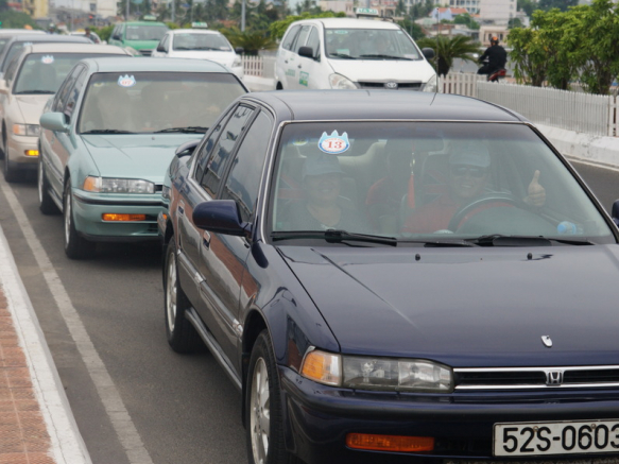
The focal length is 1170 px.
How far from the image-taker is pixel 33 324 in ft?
23.5

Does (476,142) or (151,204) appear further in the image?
(151,204)

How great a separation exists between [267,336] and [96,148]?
229 inches

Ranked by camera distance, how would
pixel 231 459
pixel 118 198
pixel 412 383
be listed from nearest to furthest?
pixel 412 383 → pixel 231 459 → pixel 118 198

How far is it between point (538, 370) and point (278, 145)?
190 centimetres

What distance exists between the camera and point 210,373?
6627mm

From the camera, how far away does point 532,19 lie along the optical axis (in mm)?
22815

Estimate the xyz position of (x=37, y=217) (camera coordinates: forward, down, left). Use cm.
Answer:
(1224, -16, 285)

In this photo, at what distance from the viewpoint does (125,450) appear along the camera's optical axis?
17.4 feet

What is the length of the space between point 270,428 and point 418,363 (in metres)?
0.70

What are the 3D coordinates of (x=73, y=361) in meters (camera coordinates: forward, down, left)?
(6.82, 0.76, 1.38)

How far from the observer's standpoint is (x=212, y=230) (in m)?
5.25

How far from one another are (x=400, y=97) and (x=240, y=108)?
96cm

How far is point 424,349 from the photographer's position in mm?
4016

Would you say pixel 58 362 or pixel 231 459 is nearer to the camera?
pixel 231 459

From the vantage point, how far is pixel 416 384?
4.00 meters

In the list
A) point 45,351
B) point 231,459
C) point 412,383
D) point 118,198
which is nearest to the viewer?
point 412,383

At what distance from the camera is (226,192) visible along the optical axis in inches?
231

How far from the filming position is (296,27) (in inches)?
941

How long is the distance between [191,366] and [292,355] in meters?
2.65

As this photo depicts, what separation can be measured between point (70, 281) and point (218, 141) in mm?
3002

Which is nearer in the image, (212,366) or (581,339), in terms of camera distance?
(581,339)

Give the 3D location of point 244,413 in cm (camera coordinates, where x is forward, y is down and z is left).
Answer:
(489, 76, 27)
